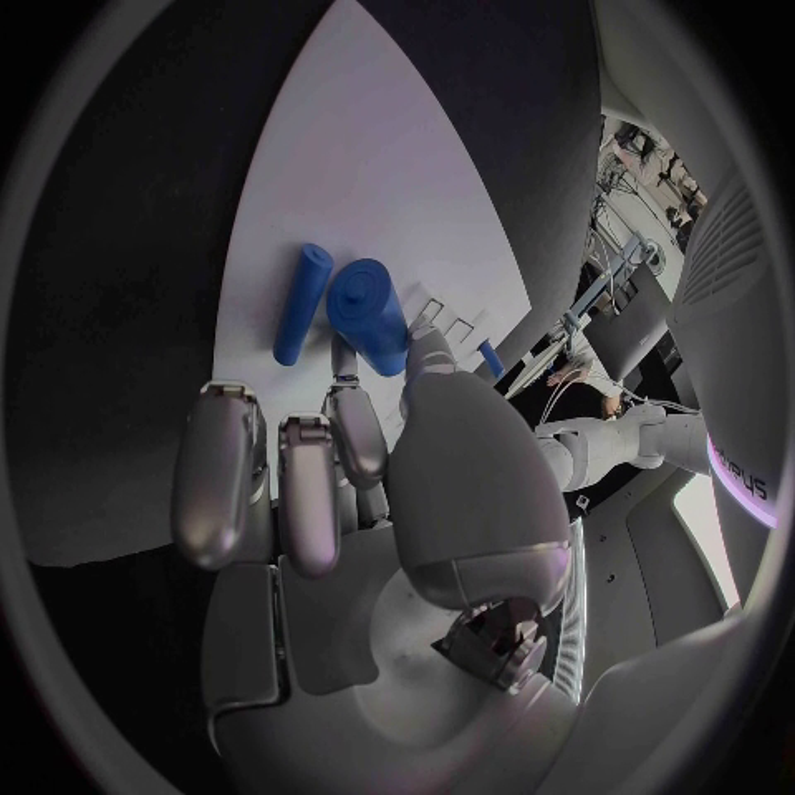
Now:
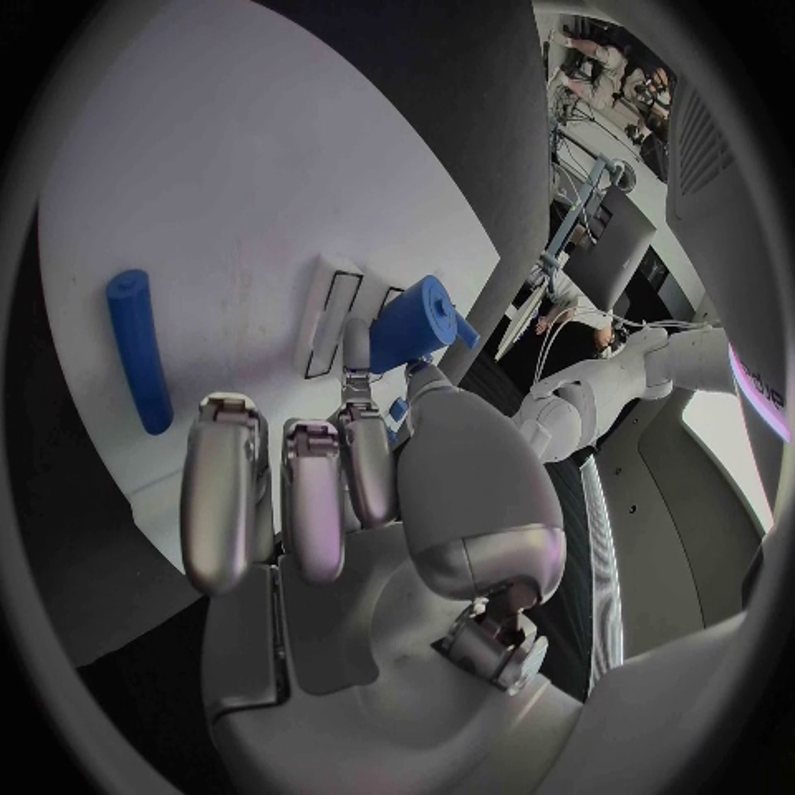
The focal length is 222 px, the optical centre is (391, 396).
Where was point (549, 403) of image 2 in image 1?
[548, 443]
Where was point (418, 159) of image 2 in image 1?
[496, 235]
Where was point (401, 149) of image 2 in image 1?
[490, 227]
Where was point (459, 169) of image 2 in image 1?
[518, 243]
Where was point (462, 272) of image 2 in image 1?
[500, 314]
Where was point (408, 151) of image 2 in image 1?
[493, 229]
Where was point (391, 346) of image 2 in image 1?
moved
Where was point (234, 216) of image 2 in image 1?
[395, 238]
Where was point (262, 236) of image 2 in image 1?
[404, 257]
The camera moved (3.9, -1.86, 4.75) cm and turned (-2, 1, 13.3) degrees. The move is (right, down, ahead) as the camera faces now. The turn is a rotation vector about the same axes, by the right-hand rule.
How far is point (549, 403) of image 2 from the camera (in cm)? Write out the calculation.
Same point in image 1: (548, 443)
Lens distortion: too large to triangulate
Depth by eye: about 29.7 cm
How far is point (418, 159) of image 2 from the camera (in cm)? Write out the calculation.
Same point in image 1: (496, 235)
Lens distortion: too large to triangulate
Depth by eye: about 9.2 cm
